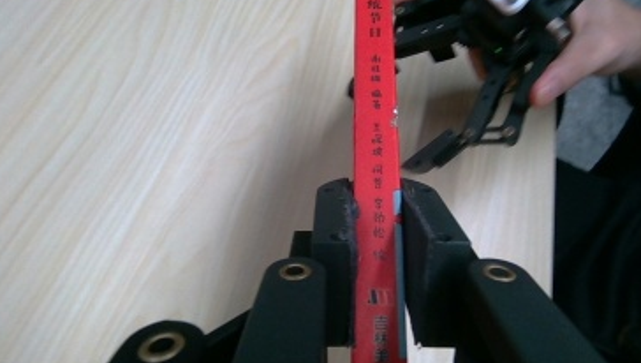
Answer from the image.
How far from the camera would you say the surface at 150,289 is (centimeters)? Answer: Approximately 25cm
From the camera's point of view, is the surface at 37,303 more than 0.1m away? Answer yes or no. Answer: Yes
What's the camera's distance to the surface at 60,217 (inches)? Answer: Approximately 10in
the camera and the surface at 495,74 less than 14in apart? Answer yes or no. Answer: Yes
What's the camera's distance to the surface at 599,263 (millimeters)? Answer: Approximately 328mm
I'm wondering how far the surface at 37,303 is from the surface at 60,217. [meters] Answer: Approximately 0.06m
